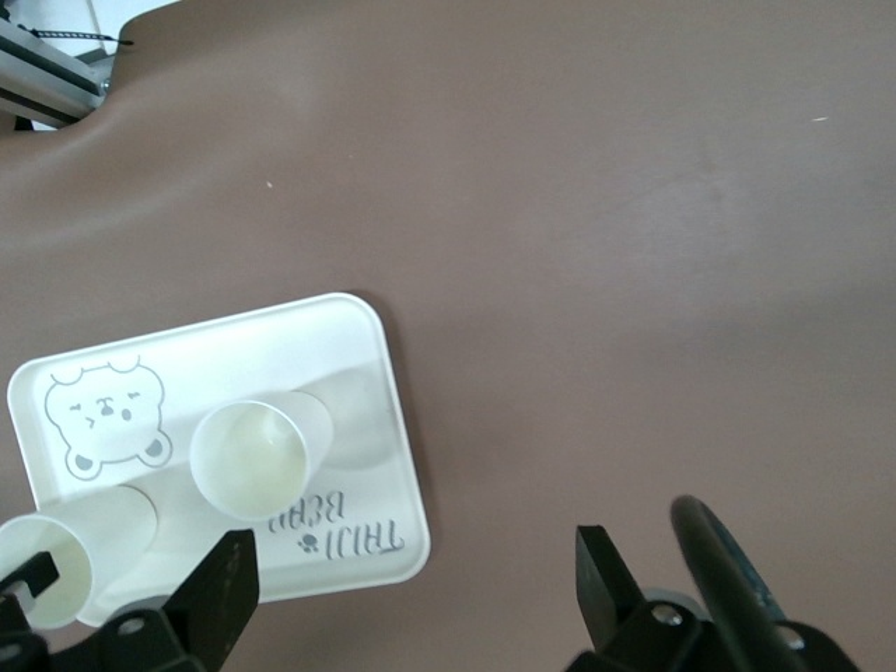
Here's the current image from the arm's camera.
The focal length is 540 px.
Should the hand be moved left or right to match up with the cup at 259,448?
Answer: left
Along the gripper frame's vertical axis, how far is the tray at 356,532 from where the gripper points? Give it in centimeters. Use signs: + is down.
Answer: 11.8
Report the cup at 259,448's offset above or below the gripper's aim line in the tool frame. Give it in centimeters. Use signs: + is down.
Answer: 5.2
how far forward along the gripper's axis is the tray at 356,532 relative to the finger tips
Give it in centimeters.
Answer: 23.9
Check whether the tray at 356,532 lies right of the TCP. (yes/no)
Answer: no
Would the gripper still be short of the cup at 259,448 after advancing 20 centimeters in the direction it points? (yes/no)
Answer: yes
